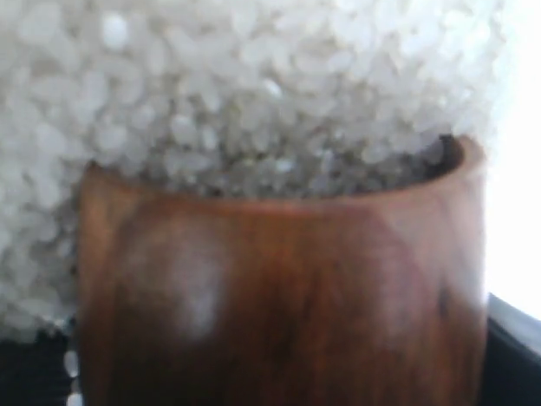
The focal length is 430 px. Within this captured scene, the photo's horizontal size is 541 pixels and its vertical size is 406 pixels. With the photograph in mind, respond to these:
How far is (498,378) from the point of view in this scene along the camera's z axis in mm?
77

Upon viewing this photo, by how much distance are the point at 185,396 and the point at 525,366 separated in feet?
0.177

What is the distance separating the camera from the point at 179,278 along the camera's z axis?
59 millimetres

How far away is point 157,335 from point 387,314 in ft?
0.106

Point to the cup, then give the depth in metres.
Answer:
[279,297], 0.057 metres

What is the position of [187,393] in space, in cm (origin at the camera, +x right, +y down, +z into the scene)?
(-1.2, 2.7, 6.2)

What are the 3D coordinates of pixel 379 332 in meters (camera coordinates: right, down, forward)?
(0.015, 0.018, 0.061)

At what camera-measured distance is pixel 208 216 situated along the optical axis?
5.6 centimetres

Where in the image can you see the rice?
(253,81)

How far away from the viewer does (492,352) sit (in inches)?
3.03

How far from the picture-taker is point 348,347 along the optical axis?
60mm

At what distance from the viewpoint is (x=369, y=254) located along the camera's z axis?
2.29 inches

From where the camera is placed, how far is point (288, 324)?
58 mm

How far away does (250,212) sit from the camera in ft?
0.182
